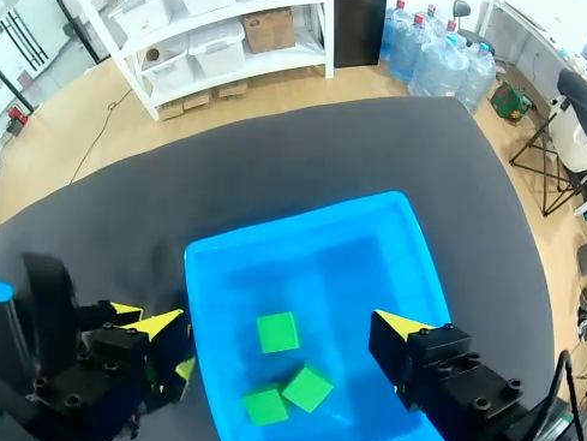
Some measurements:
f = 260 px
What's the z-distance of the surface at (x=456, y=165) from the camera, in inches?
10.3
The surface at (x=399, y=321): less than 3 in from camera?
Nope
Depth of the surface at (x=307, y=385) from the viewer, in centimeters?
16.1
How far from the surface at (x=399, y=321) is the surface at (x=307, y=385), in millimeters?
111
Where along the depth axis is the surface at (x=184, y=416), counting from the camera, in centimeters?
18.2
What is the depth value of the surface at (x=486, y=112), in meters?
1.173
